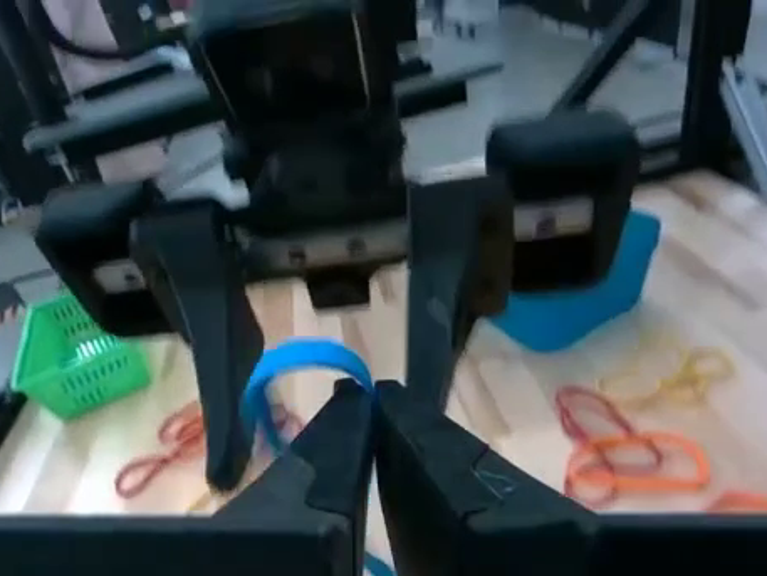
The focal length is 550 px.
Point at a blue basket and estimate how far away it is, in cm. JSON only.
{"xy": [546, 319], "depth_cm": 38.4}
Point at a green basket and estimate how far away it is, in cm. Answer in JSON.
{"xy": [79, 368], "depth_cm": 45.9}
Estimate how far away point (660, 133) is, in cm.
59.4
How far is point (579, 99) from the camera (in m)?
0.514
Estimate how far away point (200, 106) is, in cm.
87.2
